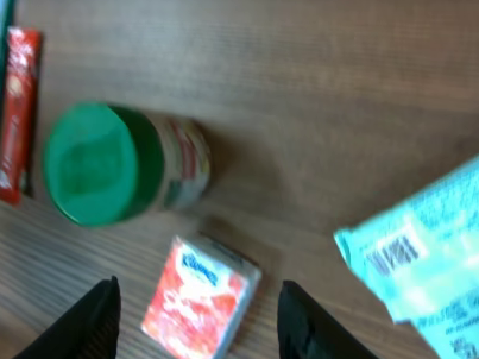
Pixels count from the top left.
Suppose a calibration error shifted a marker from the packet near (208, 281) to the ribbed green lid. In which direction is the shift, left or right? Left.
Which way would a fan aimed from the packet near (208, 281) at the ribbed green lid push the air, right or left as seen by the camera? Left.
If the items were listed from top to bottom as they appear in the image, would the packet near (208, 281) come before the ribbed green lid? No.
